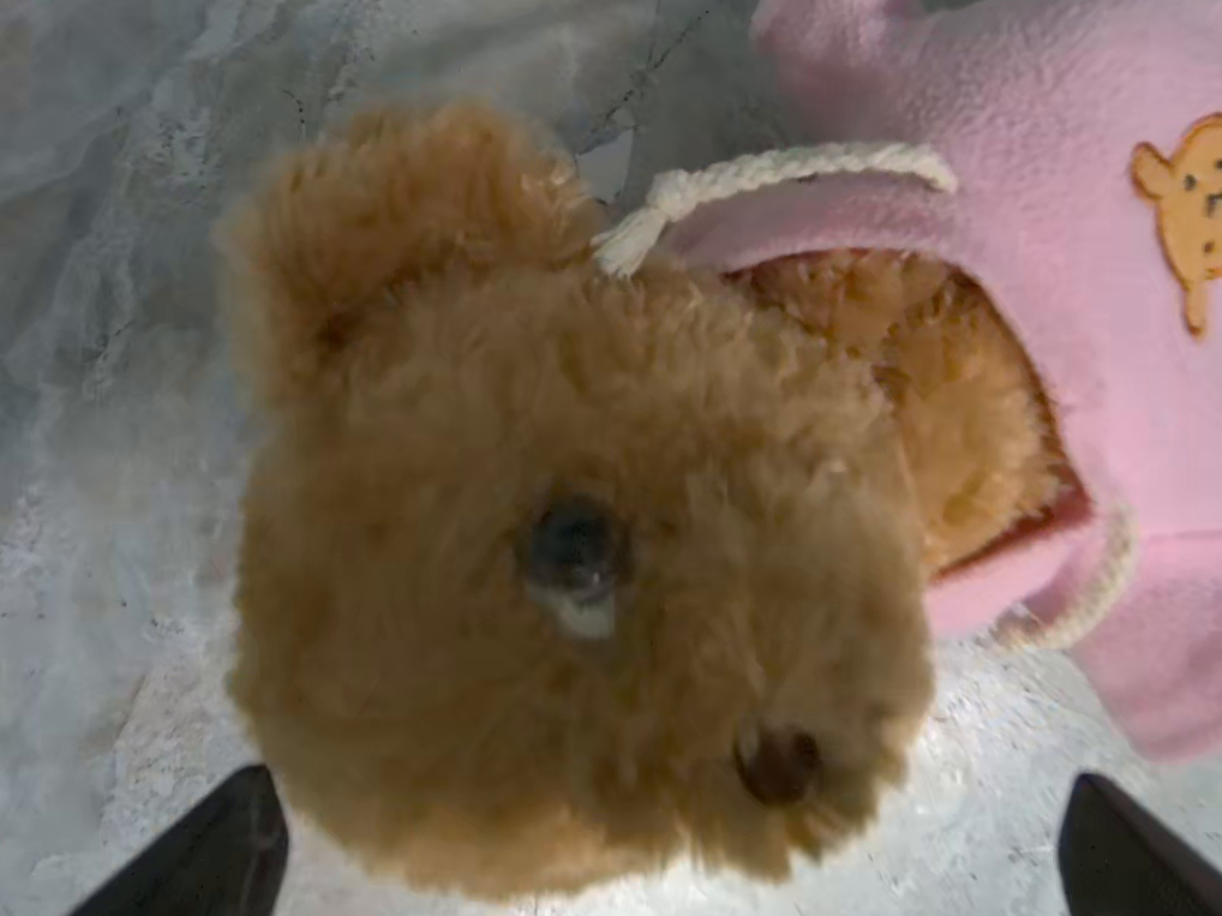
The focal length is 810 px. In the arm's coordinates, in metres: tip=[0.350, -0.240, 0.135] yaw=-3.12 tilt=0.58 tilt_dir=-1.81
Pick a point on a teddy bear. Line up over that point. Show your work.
Teddy bear: pixel (534, 476)
Where the gripper would land: (645, 762)
Error right in the image ≈ -0.015 m
Error up in the image ≈ 0.034 m
Image right, in the arm's axes = (cos(yaw), sin(yaw)) = (cos(-3.12), sin(-3.12)) = (-1.000, -0.022)
Image up, in the arm's axes = (-sin(yaw), cos(yaw)) = (0.022, -1.000)
Move = error right × image right + error up × image up = -0.015 × (-1.000, -0.022) + 0.034 × (0.022, -1.000) = (0.016, -0.034) m
Target = tip + move = (0.350, -0.240) + (0.016, -0.034) = (0.366, -0.274) m
Length of the move = √(0.016² + (-0.034)²) = 0.038 m
Lined up already (within 0.02 m)? 0.038 ≥ 0.02, so no
